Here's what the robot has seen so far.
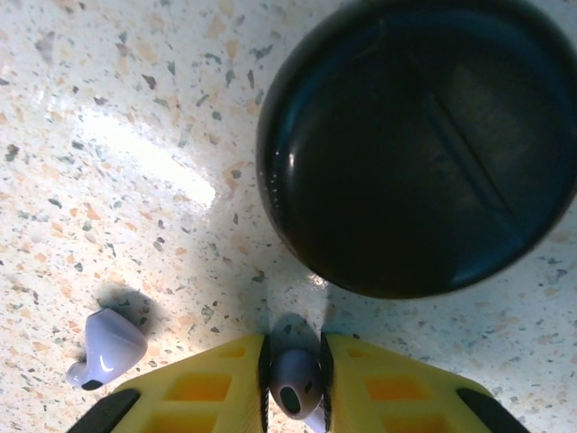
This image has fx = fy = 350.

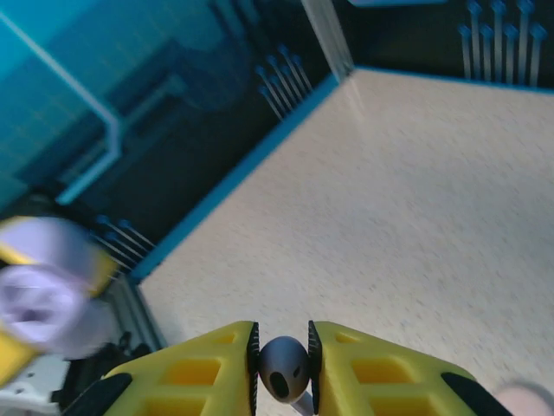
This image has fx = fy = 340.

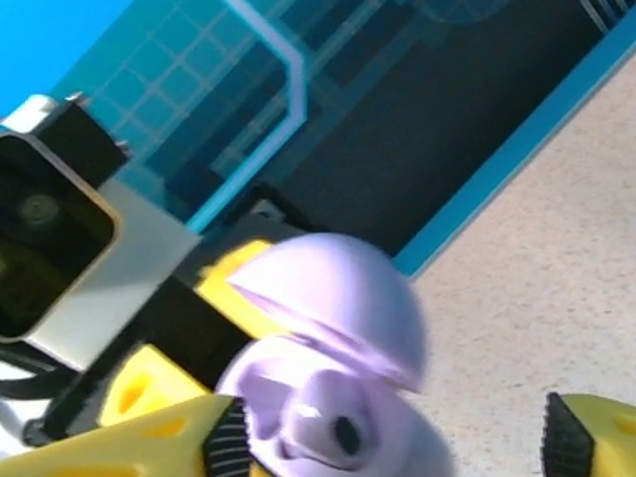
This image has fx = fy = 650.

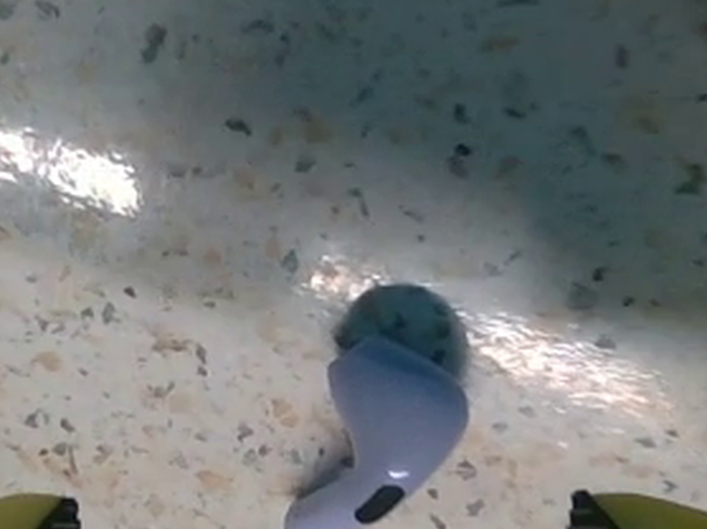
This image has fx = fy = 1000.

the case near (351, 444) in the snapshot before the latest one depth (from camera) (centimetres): 9.8
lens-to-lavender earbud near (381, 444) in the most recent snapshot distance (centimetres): 11.0
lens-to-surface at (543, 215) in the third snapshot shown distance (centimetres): 64.8
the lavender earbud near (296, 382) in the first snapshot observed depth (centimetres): 8.2
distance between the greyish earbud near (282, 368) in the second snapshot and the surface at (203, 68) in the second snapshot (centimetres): 71.0
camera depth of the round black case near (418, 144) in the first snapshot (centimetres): 4.8
